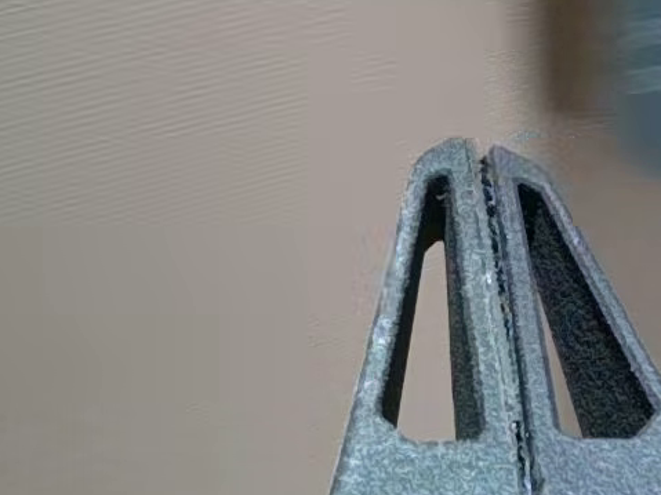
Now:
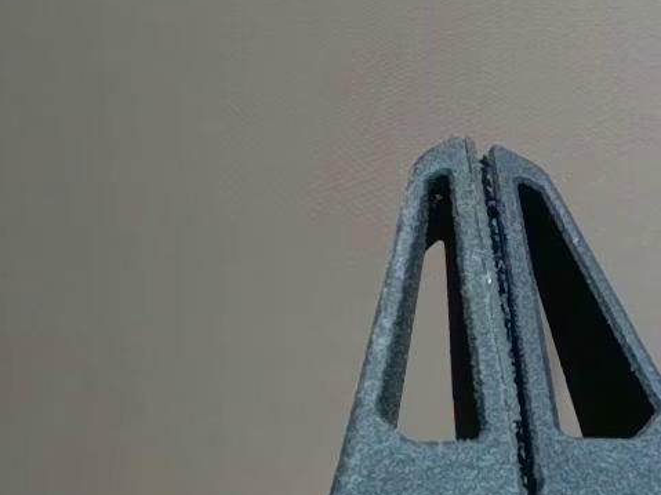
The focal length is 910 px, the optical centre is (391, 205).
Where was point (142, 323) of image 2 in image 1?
out of view
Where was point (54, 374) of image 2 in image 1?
out of view
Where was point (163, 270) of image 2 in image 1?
out of view
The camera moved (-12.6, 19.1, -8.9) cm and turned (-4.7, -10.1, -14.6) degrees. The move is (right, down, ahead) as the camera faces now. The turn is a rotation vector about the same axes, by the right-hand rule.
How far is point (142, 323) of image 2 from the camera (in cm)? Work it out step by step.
Match in image 1: out of view, so can't triangulate
Estimated depth ≈ 53.6 cm
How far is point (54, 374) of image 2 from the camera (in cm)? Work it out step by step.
Match in image 1: out of view, so can't triangulate
Estimated depth ≈ 55.9 cm
